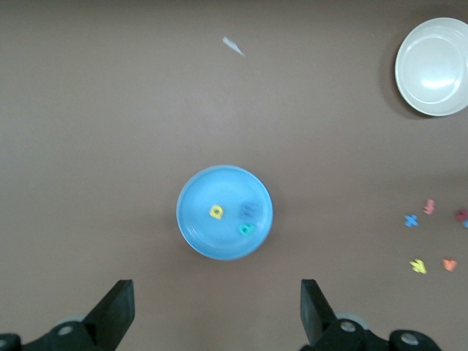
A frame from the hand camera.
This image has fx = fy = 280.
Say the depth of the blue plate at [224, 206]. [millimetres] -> 603 millimetres from the camera.
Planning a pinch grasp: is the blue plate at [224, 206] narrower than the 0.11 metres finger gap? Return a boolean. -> False
